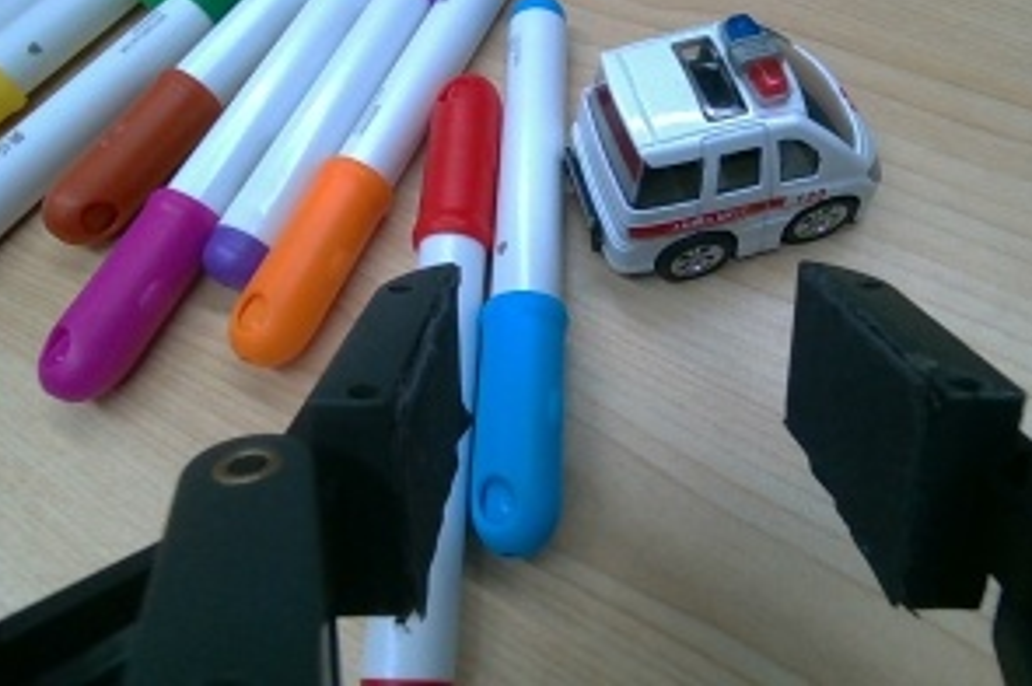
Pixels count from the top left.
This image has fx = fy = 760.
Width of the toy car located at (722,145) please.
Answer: 6 cm
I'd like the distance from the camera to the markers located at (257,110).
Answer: 18 cm
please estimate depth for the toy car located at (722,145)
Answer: 14 cm
